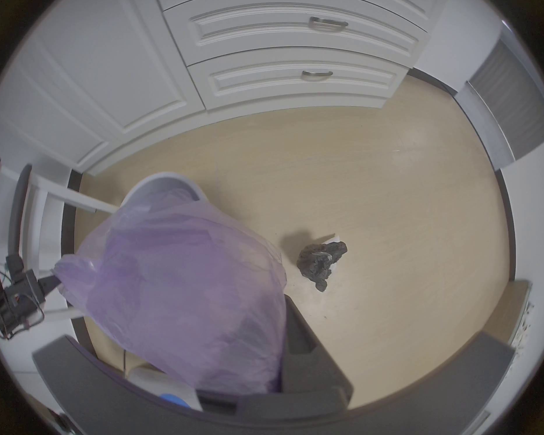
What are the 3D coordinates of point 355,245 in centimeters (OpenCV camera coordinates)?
(25.7, 8.6, 42.8)

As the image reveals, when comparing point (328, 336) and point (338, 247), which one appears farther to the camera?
point (328, 336)

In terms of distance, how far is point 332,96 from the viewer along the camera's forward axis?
0.48 m

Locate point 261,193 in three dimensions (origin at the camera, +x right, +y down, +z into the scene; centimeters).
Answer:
(-3.4, -7.6, 46.7)

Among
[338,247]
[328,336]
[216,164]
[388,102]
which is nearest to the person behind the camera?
[338,247]

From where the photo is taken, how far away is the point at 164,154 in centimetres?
51.3

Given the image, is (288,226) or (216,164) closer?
(288,226)

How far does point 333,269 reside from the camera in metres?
0.36

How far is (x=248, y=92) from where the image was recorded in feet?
1.38

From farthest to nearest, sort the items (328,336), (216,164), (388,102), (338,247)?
1. (388,102)
2. (216,164)
3. (328,336)
4. (338,247)

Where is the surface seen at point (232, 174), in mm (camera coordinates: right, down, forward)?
(-132, -144, 483)

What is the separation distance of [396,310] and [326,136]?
26.91 inches

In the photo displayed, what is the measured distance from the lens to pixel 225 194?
470 millimetres

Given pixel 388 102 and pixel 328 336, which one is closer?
pixel 328 336

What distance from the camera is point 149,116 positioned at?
0.39 meters

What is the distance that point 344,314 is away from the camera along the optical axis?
0.39 meters

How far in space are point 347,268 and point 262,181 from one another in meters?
0.38

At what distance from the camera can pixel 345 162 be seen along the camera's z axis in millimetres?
484

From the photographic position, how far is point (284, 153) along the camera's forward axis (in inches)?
19.48

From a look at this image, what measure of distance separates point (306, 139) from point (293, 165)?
126mm

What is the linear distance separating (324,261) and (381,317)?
0.38 metres

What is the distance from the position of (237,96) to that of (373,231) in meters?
0.65

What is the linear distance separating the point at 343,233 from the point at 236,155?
43.8 cm
